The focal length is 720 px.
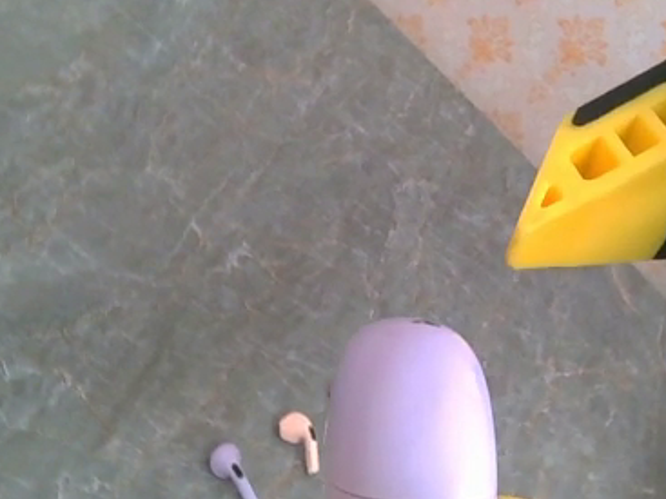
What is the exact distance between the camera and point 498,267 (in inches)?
21.64

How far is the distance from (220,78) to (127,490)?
12.08 inches

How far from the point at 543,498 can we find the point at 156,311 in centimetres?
25.9

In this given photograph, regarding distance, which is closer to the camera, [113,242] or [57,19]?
[113,242]

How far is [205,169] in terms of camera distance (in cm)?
46.1

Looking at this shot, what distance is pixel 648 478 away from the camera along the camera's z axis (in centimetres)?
48.7

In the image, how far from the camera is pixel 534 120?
71.5 cm

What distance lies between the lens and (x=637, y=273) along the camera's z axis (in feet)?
2.138

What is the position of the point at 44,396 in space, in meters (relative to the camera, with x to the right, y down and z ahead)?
(-0.128, 0.066, 0.327)

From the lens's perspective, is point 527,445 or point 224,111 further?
point 224,111

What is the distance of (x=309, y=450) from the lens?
14.38 inches

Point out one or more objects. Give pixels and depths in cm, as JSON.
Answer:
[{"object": "closed lilac charging case", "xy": [405, 472], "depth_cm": 7.3}]

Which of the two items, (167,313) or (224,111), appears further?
(224,111)

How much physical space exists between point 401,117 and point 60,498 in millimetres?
414

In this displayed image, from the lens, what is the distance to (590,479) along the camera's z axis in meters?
0.458

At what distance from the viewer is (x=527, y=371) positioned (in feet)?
1.618

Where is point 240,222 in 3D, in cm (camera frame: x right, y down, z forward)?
(-5.6, -1.6, 44.8)

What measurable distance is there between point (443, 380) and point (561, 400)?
1.467 ft
